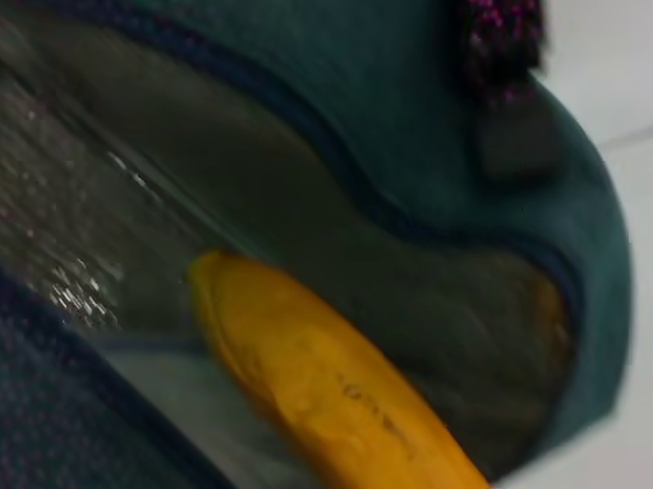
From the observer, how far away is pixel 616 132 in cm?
51.1

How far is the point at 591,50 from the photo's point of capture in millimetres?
549

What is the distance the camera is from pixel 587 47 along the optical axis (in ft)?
1.81

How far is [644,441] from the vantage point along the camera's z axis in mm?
385

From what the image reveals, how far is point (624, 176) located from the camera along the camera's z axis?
0.49 m

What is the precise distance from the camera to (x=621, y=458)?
0.39 m

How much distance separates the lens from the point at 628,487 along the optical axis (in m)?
0.38
